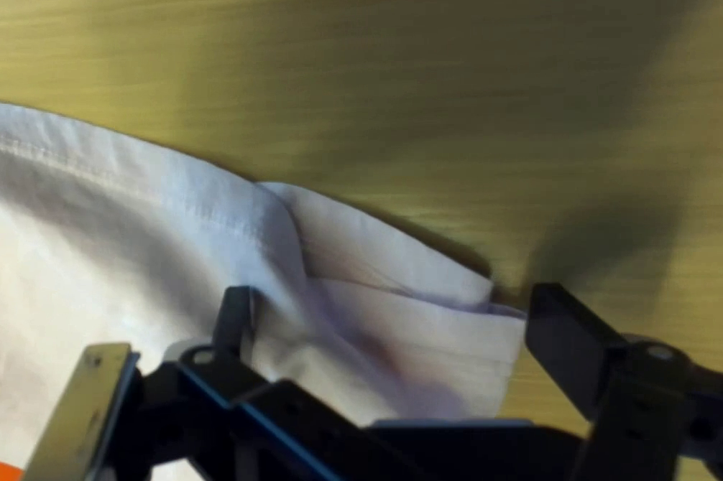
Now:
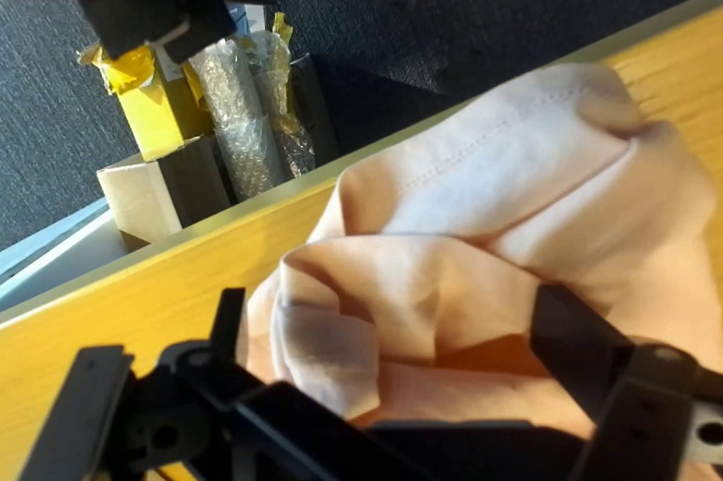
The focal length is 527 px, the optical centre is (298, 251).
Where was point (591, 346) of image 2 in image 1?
on the gripper
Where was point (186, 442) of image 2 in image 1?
on the gripper
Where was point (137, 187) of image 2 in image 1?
out of view
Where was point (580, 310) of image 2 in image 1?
on the gripper
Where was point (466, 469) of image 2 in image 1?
on the gripper
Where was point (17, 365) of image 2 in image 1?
out of view
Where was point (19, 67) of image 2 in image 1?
out of view
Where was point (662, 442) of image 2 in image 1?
on the gripper
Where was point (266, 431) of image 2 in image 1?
on the gripper
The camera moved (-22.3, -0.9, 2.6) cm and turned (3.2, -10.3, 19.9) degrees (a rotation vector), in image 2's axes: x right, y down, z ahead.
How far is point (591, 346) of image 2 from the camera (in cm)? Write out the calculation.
In image 1: it moves with the camera, so can't triangulate
Depth by eye ~ 13.1 cm
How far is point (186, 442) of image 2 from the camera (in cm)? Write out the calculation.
In image 1: it moves with the camera, so can't triangulate
Depth by eye ~ 11.7 cm
